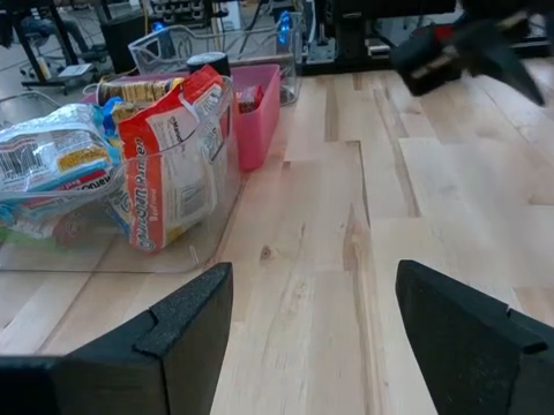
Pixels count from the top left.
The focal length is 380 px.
Point to any packets. (169, 161)
How far from the camera would you say point (37, 81) is? Measure in meters. approx. 3.249 m
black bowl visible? no
